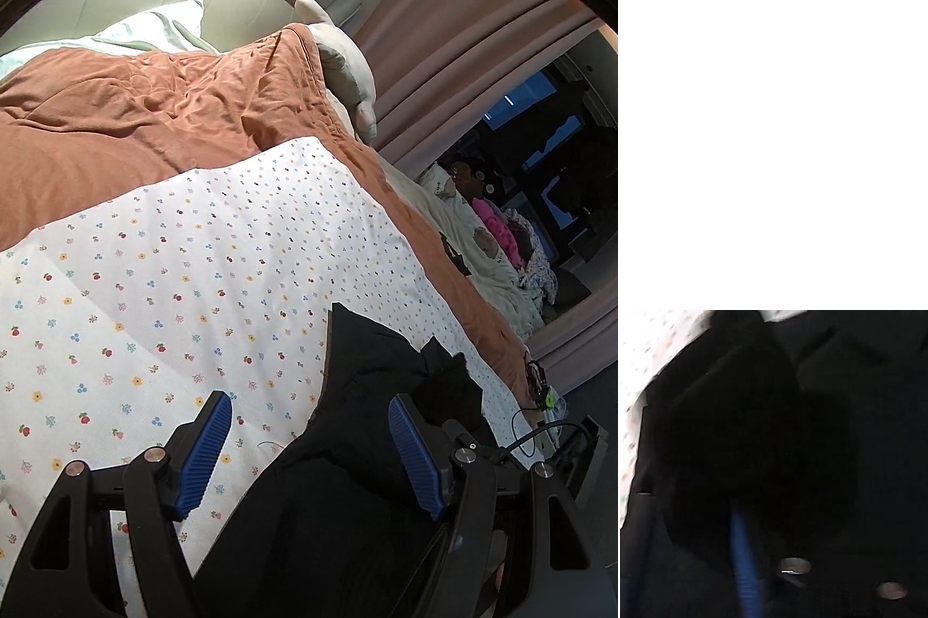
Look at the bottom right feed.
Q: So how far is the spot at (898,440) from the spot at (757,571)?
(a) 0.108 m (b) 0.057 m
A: a
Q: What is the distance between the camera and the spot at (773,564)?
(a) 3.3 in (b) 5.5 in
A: a
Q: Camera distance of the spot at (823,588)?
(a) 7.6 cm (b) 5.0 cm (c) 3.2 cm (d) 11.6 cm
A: a
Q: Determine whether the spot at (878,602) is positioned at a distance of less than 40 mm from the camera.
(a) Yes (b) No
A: b
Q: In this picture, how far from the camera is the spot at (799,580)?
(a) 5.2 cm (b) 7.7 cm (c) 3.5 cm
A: b
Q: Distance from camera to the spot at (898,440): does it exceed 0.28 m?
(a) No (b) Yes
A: a
